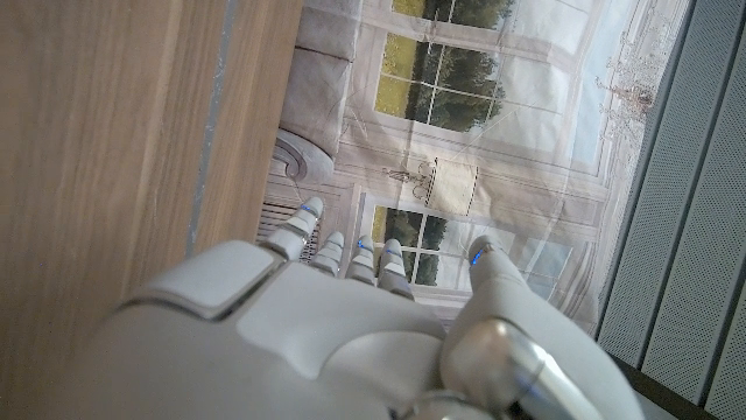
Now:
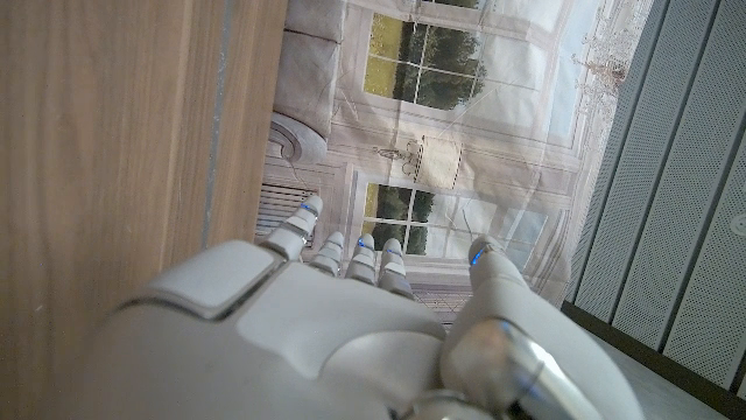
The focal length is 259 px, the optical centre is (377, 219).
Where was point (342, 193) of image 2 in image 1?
[348, 215]
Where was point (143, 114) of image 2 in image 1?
[105, 113]
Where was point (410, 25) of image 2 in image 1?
[425, 45]
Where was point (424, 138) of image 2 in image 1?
[437, 160]
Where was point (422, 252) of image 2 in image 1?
[432, 282]
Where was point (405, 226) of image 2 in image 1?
[414, 254]
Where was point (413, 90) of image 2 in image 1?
[426, 110]
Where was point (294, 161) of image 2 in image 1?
[298, 180]
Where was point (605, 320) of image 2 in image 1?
[633, 364]
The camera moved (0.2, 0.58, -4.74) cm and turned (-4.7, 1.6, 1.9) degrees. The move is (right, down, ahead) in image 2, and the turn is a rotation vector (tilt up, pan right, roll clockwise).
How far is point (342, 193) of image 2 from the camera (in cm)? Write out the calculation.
Match in image 1: (348, 215)
Lens distortion: small
With the camera's turn undone = (348, 215) rotated by (4.7, -1.6, -1.9) degrees = (340, 195)
Parallax in x = 340 - 342 = -2 px, too small to triangulate
Depth ~ 64.8 cm
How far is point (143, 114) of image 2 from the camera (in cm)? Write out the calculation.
Match in image 1: (105, 113)
Lens distortion: small, but non-square pixels can throw off triangulation
Depth ~ 20.4 cm
